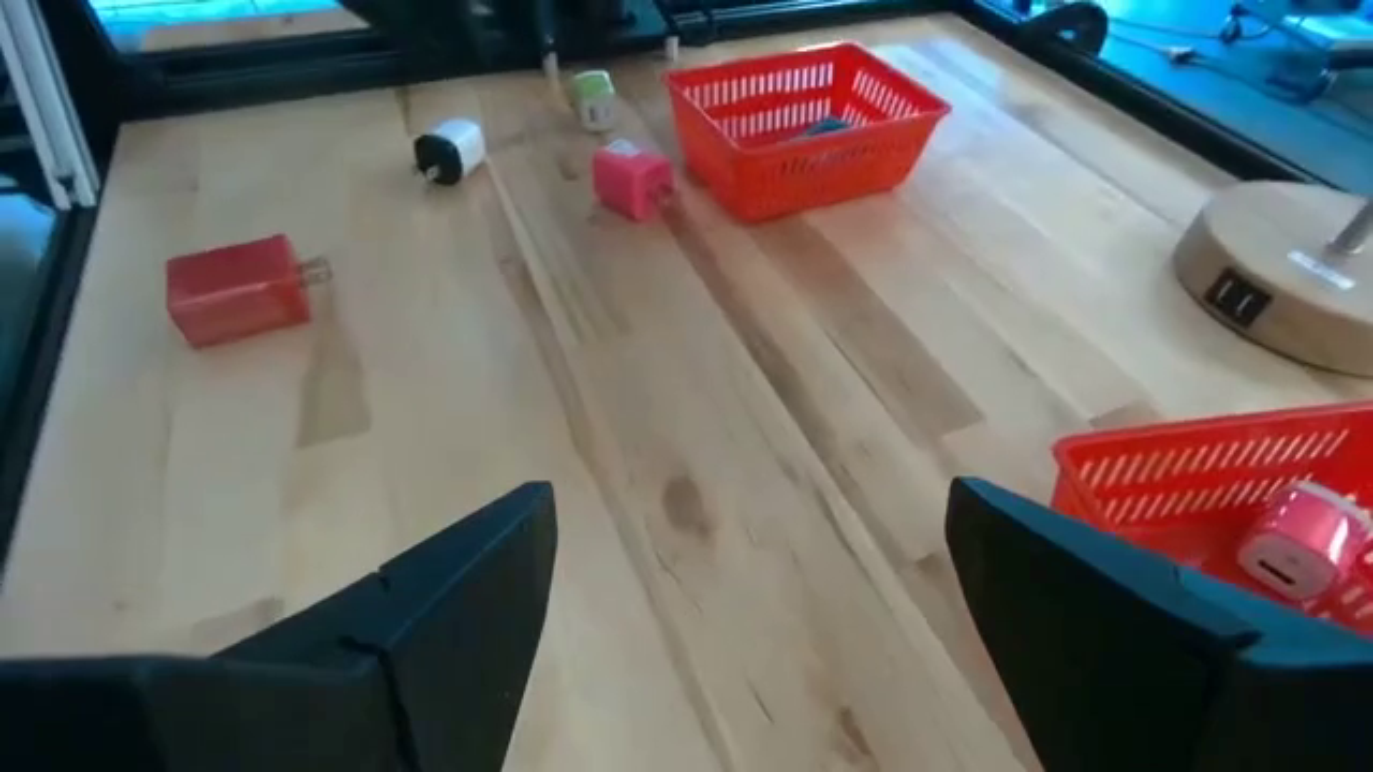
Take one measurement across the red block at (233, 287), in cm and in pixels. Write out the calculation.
Real size ≈ 4.8 cm
Edge pixels: (225, 248), (245, 338)
Size in pixels = sqrt((245 - 225)^2 + (338 - 248)^2) = 92 px
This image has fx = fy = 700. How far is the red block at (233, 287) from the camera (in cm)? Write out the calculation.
Distance from the camera = focal length * real size / size in pixels = 700 * 4.8 / 92 = 36.5 cm
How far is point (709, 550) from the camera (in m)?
0.278
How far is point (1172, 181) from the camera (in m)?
0.492
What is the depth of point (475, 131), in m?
0.447
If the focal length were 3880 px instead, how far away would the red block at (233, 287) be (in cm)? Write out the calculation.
Distance from the camera = focal length * real size / size in pixels = 3880 * 4.8 / 92 = 202.4 cm
